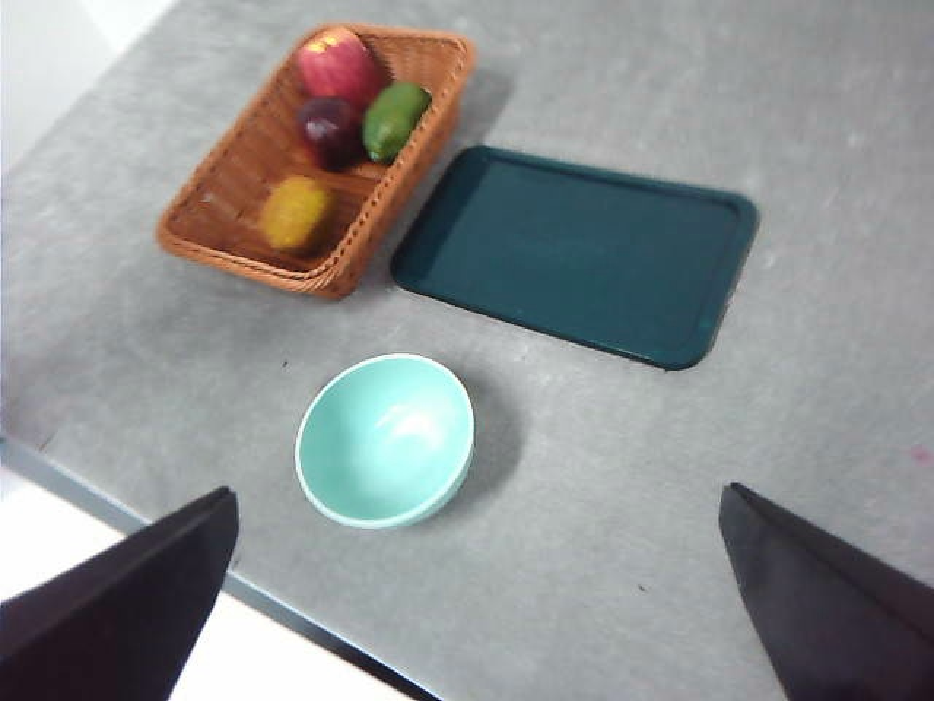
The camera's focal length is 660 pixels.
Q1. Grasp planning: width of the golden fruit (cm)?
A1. 5.3cm.

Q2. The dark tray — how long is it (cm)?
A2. 27.1cm.

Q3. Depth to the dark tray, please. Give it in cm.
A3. 52.8cm.

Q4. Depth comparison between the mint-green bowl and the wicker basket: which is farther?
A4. The wicker basket.

